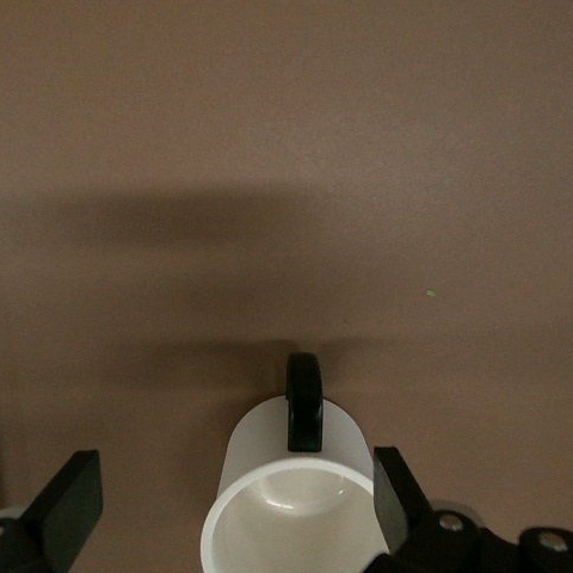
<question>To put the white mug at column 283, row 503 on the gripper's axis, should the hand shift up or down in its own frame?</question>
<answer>down</answer>
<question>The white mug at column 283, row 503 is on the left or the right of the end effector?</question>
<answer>right</answer>
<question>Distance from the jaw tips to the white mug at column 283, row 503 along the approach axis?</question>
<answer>0.128 m</answer>
